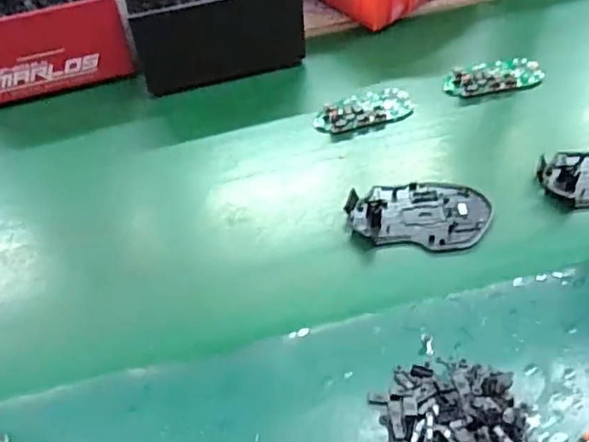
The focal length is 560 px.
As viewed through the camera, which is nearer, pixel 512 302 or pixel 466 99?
pixel 512 302

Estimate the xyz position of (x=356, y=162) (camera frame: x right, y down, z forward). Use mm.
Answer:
(57, -54, 525)

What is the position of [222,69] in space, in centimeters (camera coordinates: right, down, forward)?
(-8.2, -17.0, 63.0)

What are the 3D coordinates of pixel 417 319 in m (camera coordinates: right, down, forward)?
(0.086, 0.069, 0.392)

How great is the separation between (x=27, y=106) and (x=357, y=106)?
37.3cm

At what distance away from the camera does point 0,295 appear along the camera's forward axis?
17.35 inches

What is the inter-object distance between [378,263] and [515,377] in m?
0.132

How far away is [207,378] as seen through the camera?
37.7 centimetres

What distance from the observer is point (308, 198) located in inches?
19.33

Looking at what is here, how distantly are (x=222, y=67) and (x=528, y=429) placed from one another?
0.471 m

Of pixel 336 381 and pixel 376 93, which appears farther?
pixel 376 93

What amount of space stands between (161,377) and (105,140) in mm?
330

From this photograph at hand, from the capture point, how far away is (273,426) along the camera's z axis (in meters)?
0.355

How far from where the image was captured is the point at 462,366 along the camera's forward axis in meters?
0.367

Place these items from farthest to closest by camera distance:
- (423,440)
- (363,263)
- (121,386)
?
(363,263), (121,386), (423,440)

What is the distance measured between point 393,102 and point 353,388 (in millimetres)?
317

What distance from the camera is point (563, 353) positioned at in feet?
1.225

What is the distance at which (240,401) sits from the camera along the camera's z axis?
0.367 m

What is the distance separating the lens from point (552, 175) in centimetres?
48.7

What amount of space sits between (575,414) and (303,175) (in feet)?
0.938

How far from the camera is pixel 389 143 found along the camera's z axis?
0.545 m

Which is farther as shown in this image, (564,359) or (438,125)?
(438,125)

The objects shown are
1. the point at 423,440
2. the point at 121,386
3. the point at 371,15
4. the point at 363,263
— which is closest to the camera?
the point at 423,440
